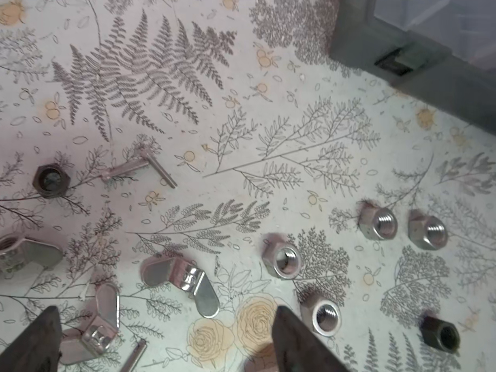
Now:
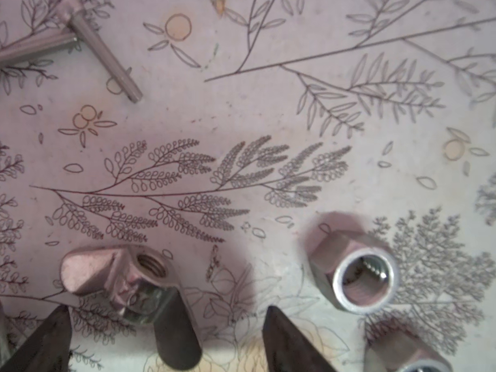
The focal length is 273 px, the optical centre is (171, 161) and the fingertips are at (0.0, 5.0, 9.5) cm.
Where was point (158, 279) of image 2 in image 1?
[196, 267]
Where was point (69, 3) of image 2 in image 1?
[144, 149]
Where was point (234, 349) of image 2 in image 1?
[234, 315]
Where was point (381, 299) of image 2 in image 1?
[296, 269]
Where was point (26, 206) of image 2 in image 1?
[122, 243]
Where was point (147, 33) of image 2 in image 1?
[176, 159]
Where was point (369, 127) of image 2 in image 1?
[275, 192]
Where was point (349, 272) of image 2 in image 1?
[281, 261]
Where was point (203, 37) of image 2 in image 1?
[200, 160]
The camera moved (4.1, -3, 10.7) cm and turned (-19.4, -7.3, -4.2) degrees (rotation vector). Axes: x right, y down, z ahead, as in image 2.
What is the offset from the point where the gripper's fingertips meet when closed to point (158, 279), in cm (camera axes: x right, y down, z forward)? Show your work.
In image 1: (196, 267)
Lens distortion: small
Without the rotation = (196, 267) rotated by (19.4, 7.3, 4.2) degrees = (225, 173)
Disparity in y = 173 − 279 = -106 px
Pixels from centre = 173 − 161 = 12 px
Depth = (focal length × move down − pixels from centre × move ahead) ÷ disparity = (273 × (-3) − 12 × 10.7) ÷ (-106) = (-819 − 128.4) ÷ (-106) = -947.4 ÷ (-106) = 8.9 cm
Right of the camera ≈ -0.4 cm
Down from the camera ≈ 3.6 cm
Offset = (right, down, depth) − fingertips = (-0.4, 3.6, 8.9) − (0.0, 5.0, 9.5) = (-0.4, -1.4, -0.6) cm
Between the fingers? maybe
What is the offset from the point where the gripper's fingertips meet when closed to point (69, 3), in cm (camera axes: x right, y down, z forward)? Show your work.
In image 1: (144, 149)
Lens distortion: small
Without the rotation = (144, 149) rotated by (19.4, 7.3, 4.2) degrees = (183, 51)
Disparity in x = 183 − 69 = 114 px
Pixels from centre = 183 − 171 = 12 px
Depth = (focal length × move right − pixels from centre × move ahead) ÷ disparity = (273 × 4.1 − 12 × 10.7) ÷ 114 = (1119.3 − 128.4) ÷ 114 = 990.9 ÷ 114 = 8.7 cm
Right of the camera ≈ -3.2 cm
Down from the camera ≈ -4.7 cm
Offset = (right, down, depth) − fingertips = (-3.2, -4.7, 8.7) − (0.0, 5.0, 9.5) = (-3.2, -9.7, -0.8) cm
Between the fingers? no
